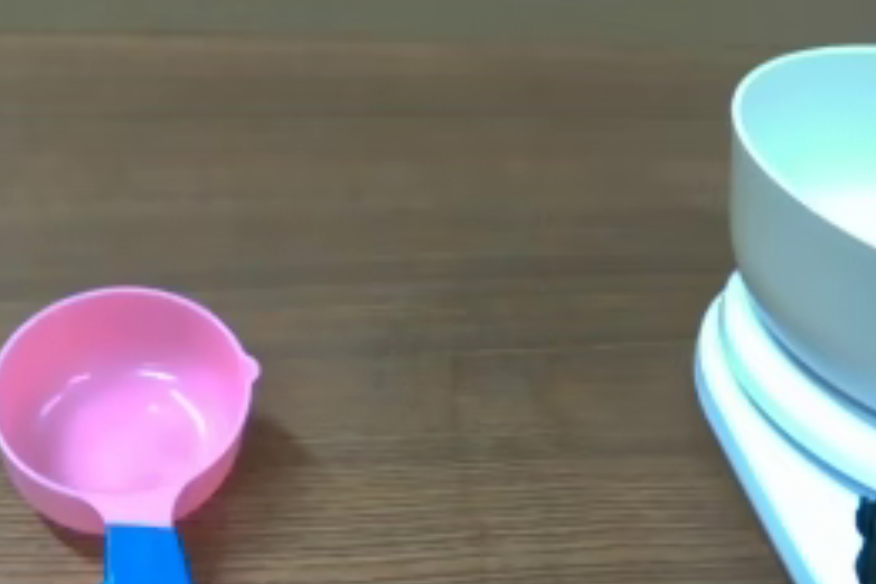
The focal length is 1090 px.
What's the grasp width for the pink scoop seen at x=115, y=397? (Unit: cm) -> 7.6
Need depth of the pink scoop seen at x=115, y=397 from the camera. (Unit: cm) -> 34.3
